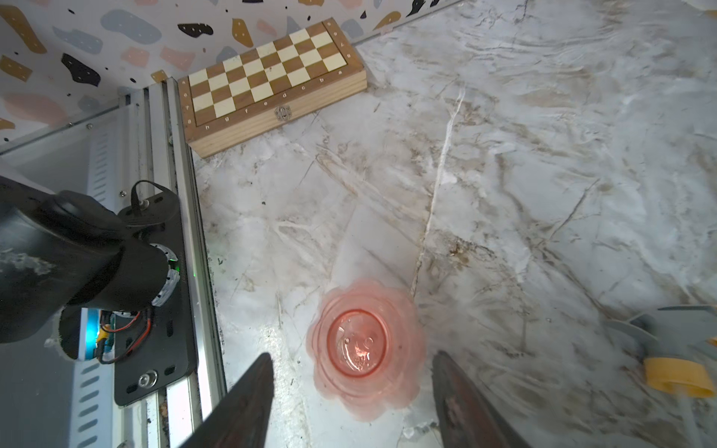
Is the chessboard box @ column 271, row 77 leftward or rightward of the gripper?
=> left
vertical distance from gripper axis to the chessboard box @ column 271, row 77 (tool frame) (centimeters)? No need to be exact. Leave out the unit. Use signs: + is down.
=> -10
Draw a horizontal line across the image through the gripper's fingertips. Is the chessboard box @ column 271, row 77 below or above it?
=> above
